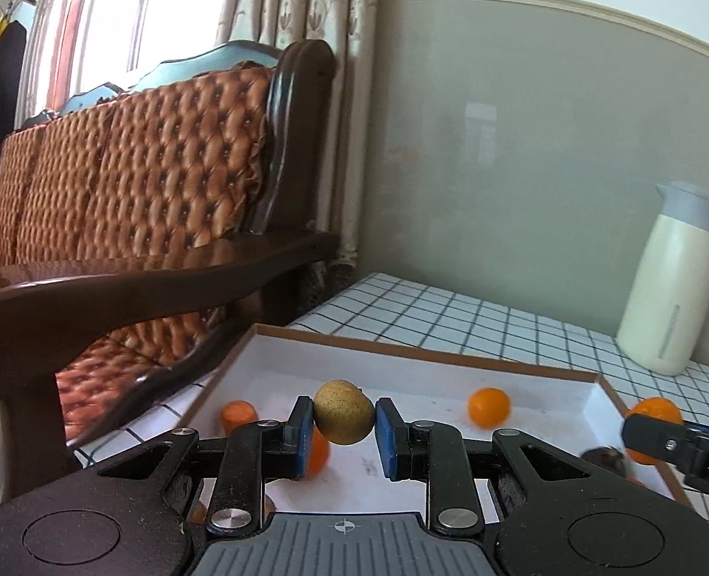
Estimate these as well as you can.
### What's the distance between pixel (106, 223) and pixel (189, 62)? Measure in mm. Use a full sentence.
The distance from pixel (106, 223) to pixel (189, 62) is 378 mm.

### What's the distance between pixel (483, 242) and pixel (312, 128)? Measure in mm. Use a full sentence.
The distance from pixel (483, 242) to pixel (312, 128) is 345 mm.

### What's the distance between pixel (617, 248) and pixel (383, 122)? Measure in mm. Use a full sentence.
The distance from pixel (617, 248) to pixel (383, 122) is 464 mm.

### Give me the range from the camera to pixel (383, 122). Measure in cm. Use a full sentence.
From the lens, pixel (383, 122) is about 65.5 cm away.

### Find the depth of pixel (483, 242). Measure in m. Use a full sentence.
Pixel (483, 242) sits 0.633 m from the camera.

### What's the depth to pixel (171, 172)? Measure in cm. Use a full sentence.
In this image, the depth of pixel (171, 172) is roughly 60.4 cm.

